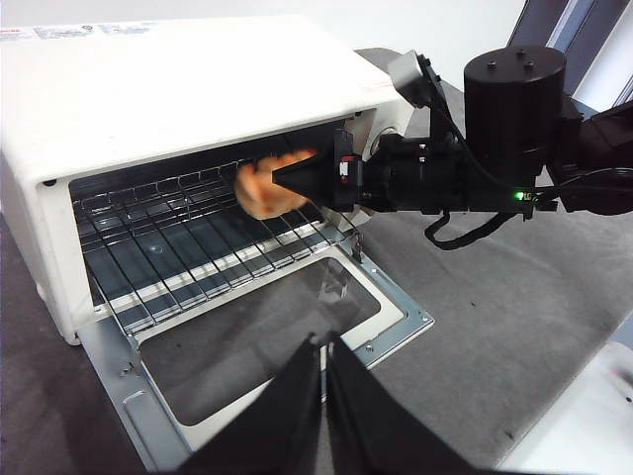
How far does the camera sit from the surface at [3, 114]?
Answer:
28.5 centimeters
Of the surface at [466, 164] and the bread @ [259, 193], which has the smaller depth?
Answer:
The surface at [466, 164]
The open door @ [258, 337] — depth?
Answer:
44.7 centimeters
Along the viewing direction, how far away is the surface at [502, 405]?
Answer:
45.8 centimeters
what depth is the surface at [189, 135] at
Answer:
31.6 centimeters
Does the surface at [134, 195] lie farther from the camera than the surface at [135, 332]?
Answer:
Yes
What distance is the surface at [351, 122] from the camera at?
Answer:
43.5 centimeters
